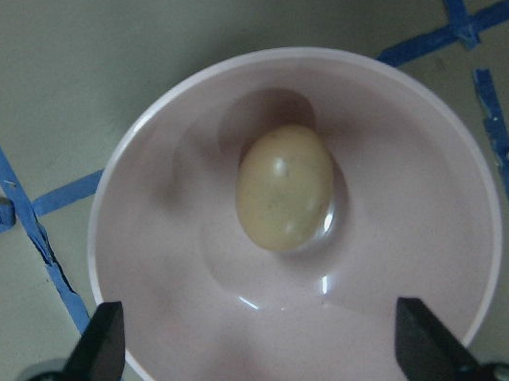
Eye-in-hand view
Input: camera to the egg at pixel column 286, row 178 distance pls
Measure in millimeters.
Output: About 190 millimeters.
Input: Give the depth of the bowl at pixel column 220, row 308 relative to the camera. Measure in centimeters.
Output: Close to 21.7 centimeters.
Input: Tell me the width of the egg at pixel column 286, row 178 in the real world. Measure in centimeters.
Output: Around 4.2 centimeters, I'd say.
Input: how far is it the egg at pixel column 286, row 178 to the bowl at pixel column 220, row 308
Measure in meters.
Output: I get 0.076 meters.
